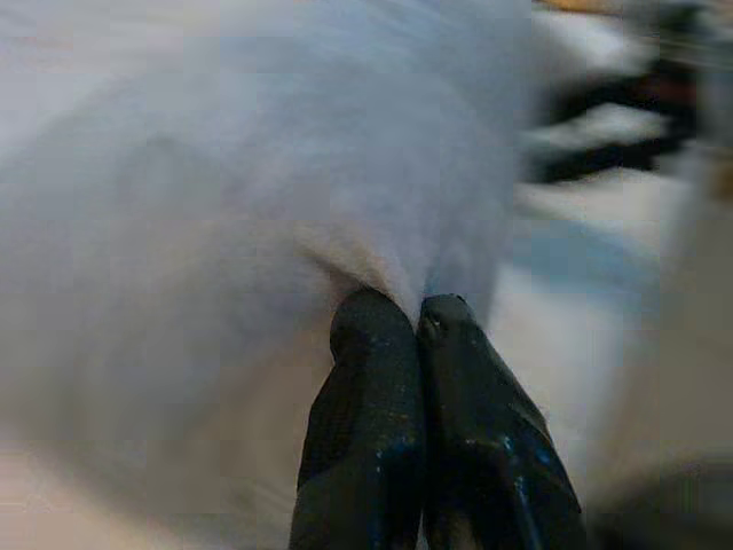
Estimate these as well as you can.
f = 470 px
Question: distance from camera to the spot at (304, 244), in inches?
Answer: 3.6 inches

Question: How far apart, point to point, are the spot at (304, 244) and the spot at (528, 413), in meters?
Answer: 0.051 meters

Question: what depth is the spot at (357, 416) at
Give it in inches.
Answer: 2.3 inches

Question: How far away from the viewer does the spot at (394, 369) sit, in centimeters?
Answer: 6.7 centimeters

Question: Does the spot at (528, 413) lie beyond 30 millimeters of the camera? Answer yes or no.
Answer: yes

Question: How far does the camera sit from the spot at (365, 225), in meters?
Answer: 0.090 meters

